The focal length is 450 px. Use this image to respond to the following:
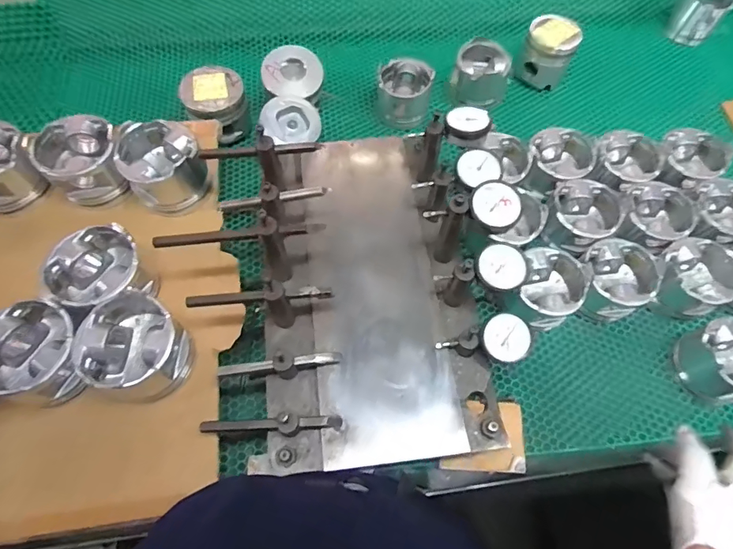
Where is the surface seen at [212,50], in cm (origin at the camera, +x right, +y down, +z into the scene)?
(-32.3, -47.1, 95.3)

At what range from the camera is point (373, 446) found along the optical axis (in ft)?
1.535

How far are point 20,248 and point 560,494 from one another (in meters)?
1.187

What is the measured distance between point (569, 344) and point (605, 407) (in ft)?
0.312

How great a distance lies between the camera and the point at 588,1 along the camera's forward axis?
981mm

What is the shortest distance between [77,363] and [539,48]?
0.872 meters

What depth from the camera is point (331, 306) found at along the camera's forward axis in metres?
0.539

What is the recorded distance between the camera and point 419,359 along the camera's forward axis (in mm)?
504

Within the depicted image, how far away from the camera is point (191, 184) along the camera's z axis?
59.7 cm

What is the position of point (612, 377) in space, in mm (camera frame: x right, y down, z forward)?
(354, 148, 653)

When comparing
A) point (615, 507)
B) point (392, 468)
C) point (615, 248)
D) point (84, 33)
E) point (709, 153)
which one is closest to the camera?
point (392, 468)

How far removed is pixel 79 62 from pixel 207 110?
15.48 inches

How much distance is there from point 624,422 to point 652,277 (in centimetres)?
21.0

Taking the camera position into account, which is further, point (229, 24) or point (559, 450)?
point (229, 24)

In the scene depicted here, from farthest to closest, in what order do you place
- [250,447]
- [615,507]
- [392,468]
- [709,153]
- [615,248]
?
[615,507]
[709,153]
[615,248]
[250,447]
[392,468]

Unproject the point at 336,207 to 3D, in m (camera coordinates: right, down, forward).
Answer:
(-0.040, -0.089, 0.605)

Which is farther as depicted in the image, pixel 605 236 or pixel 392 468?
pixel 605 236

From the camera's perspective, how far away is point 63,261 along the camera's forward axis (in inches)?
19.90

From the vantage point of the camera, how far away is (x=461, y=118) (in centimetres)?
55.5

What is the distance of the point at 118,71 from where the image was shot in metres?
0.949

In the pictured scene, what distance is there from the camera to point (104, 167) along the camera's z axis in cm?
58.0

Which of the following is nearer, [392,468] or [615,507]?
[392,468]

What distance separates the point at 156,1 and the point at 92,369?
760 millimetres
